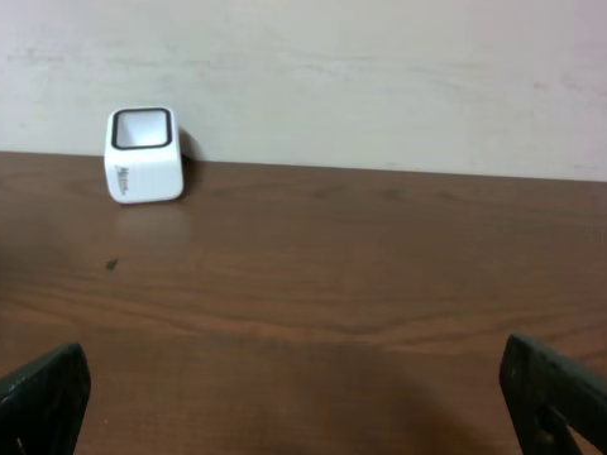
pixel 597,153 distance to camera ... 56.6cm
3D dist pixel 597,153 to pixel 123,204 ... 62.4cm
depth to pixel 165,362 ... 29.3cm
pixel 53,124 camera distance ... 58.3cm
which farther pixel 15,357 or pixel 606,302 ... pixel 606,302
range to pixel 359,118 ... 55.6cm
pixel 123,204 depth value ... 48.4cm
